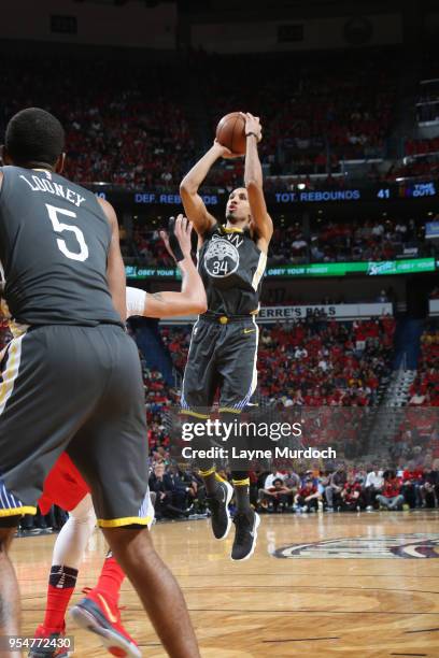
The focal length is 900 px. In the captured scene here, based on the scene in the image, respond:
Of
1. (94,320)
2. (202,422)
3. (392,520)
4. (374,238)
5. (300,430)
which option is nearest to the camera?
(94,320)

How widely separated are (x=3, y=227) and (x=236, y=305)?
403cm

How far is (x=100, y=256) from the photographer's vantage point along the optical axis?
3.54 metres

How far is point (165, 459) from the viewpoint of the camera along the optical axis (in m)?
21.5

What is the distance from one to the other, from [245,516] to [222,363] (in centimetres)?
122

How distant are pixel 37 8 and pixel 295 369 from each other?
68.5 feet

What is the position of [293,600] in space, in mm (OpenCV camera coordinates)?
(587, 2163, 7191)

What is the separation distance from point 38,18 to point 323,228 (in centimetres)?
1577

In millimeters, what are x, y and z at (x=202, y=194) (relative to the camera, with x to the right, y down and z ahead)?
(-651, -5274, 35281)

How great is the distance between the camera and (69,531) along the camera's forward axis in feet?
16.9

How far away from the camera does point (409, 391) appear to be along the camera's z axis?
30.0 m

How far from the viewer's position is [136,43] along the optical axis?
41.1 meters

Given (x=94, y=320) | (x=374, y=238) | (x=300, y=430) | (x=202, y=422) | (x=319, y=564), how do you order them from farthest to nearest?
1. (x=374, y=238)
2. (x=300, y=430)
3. (x=319, y=564)
4. (x=202, y=422)
5. (x=94, y=320)

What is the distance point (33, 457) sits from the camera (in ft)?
10.5

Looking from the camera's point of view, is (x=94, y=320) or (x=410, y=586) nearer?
(x=94, y=320)

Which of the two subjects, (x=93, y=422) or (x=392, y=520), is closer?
(x=93, y=422)

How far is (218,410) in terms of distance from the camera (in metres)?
7.33

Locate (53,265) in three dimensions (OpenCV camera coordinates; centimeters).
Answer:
(-61, -24, 334)

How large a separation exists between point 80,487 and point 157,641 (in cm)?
128

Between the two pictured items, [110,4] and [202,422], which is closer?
[202,422]

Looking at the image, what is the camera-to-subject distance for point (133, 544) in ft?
11.1

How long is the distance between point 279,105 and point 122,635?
38.3 meters

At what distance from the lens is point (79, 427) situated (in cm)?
329
